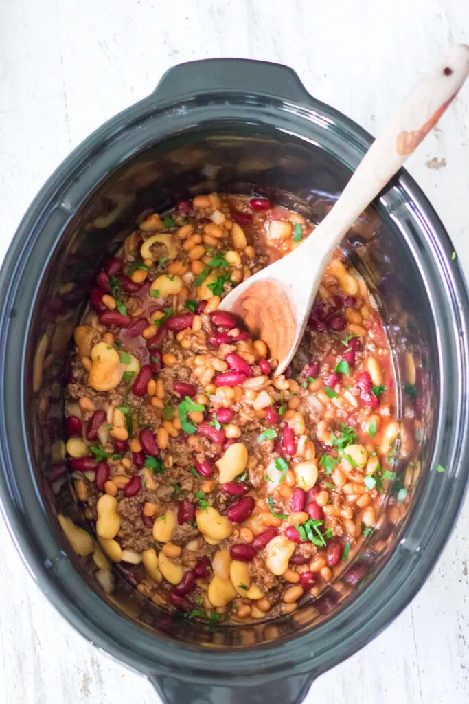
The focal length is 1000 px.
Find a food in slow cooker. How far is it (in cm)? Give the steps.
Pixel: (224, 419)
Opposite edges: (192, 201), (266, 616)
Size in the image = sqrt((266 - 192)^2 + (616 - 201)^2) = 422 px
Real size ≈ 25.9 cm
Depth = focal length * real size / size in the image = 1000 * 25.9 / 422 = 61.4 cm
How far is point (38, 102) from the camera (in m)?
0.66
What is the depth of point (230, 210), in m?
0.65
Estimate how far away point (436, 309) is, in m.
0.55
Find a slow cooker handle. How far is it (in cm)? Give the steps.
Pixel: (231, 80)
Opposite edges: (162, 78), (302, 84)
Size in the image = sqrt((302 - 162)^2 + (84 - 78)^2) = 140 px
Real size ≈ 7.7 cm
Depth = focal length * real size / size in the image = 1000 * 7.7 / 140 = 55.0 cm
